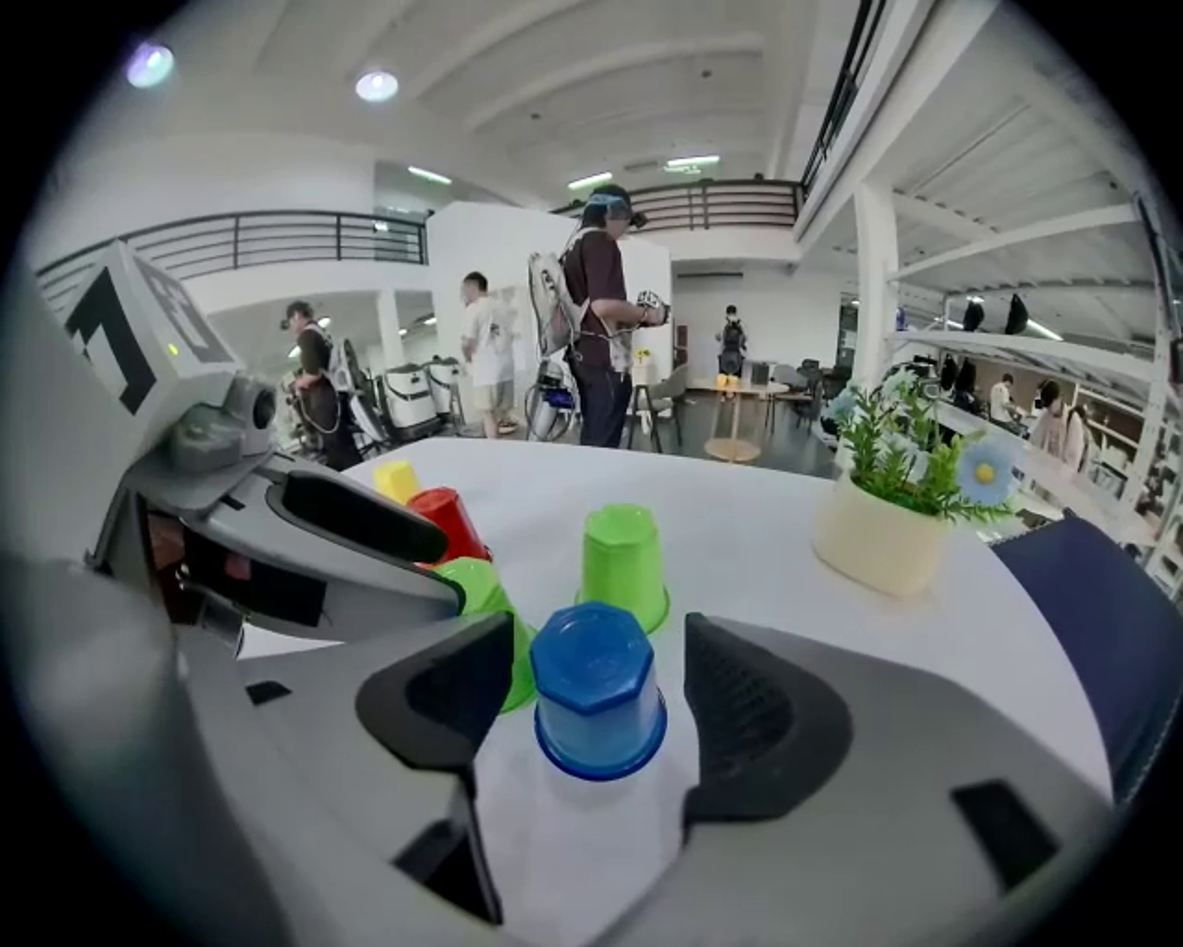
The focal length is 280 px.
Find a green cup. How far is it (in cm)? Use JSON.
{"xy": [621, 548], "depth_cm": 15.7}
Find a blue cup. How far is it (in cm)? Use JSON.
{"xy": [601, 709], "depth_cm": 7.9}
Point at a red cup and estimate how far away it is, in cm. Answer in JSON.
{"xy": [437, 504], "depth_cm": 20.8}
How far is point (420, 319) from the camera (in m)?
4.56
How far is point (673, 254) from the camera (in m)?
3.66
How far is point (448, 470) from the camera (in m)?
0.49
